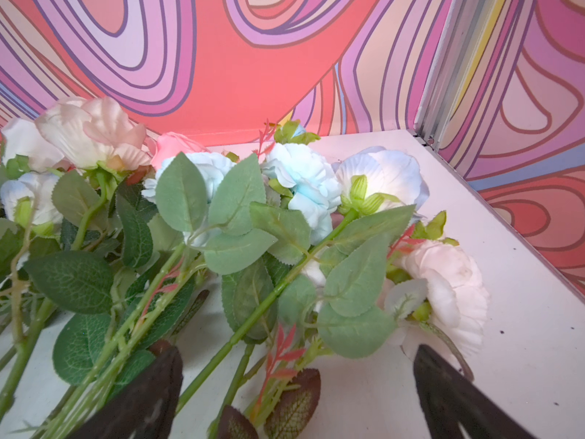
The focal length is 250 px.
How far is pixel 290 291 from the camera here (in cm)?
15.9

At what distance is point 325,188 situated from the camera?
6.74 inches

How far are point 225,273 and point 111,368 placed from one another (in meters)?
0.07

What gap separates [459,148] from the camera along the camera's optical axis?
386 millimetres

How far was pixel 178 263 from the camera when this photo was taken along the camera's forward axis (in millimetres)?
157

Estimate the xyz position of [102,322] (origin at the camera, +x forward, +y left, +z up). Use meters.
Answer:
(0.147, 0.114, -0.057)

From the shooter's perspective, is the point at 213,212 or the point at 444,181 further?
the point at 444,181

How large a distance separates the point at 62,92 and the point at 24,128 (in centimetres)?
14.8

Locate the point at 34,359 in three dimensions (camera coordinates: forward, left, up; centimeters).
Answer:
(17.1, 18.0, -9.1)

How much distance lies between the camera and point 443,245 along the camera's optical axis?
15.4 cm

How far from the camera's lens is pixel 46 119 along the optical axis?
0.466 feet

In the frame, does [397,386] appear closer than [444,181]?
Yes

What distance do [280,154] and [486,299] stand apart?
14.8cm

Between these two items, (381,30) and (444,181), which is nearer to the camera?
(444,181)

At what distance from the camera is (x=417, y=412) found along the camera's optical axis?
0.14 m

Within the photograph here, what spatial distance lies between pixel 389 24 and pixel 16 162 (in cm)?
45.6

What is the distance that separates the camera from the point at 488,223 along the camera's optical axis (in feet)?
0.82
